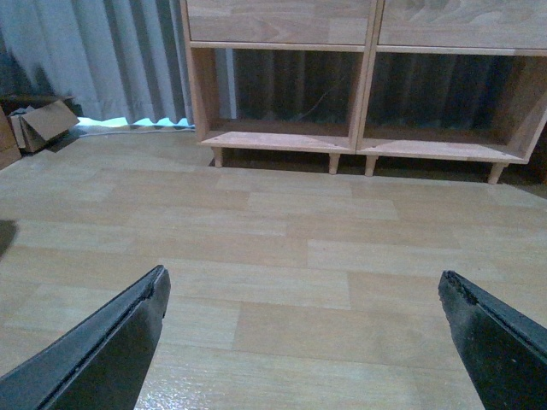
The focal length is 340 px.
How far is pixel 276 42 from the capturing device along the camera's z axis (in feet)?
3.520

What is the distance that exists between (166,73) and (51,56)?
544mm

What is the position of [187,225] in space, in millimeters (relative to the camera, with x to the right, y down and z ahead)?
(-253, 45, 1011)

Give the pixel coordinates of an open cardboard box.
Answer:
(43, 123)

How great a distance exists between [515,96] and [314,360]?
1270 mm

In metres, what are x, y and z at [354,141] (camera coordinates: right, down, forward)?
(0.302, -0.255, 1.269)

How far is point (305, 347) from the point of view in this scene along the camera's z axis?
0.676m

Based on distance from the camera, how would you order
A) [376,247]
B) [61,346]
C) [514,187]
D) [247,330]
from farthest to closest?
[514,187]
[376,247]
[247,330]
[61,346]

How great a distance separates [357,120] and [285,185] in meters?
0.350

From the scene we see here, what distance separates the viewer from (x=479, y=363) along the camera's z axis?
85mm

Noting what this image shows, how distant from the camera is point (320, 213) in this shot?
42.02 inches

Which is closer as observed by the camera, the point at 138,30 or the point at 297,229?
the point at 297,229

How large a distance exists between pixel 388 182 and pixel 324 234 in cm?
42.0

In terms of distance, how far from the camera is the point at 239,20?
1.047 m

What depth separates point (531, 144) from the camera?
119.1 centimetres

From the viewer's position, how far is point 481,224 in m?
1.032

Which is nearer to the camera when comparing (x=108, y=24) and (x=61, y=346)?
(x=61, y=346)

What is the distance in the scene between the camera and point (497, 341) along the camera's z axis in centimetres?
7.9
